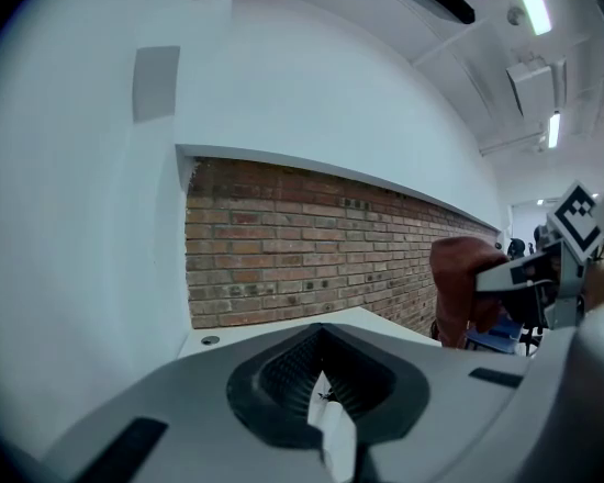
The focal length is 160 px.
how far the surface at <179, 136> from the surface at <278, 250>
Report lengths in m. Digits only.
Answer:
0.579
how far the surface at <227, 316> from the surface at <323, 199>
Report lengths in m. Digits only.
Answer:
0.689
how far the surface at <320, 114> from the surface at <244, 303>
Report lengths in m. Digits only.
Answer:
0.894
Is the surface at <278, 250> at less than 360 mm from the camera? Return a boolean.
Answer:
False
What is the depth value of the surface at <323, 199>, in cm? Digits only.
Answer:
81.1
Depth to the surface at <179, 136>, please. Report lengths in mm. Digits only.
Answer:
458
